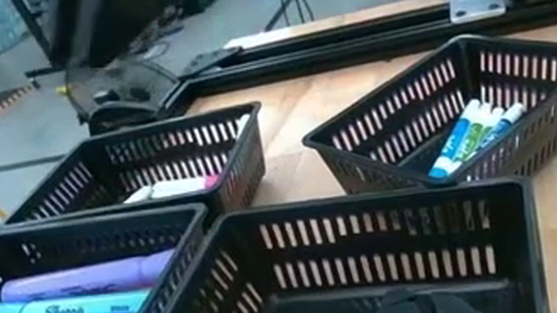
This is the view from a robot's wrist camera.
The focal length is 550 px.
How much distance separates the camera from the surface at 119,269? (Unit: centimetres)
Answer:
30.8 cm
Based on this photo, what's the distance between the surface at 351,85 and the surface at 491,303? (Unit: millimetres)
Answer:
302 mm
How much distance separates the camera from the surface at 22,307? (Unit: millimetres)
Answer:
314 mm
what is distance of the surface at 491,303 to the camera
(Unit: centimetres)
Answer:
23.8 cm
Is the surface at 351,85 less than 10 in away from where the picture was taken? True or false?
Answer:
false
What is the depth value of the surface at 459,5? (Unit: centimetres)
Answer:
52.4 cm
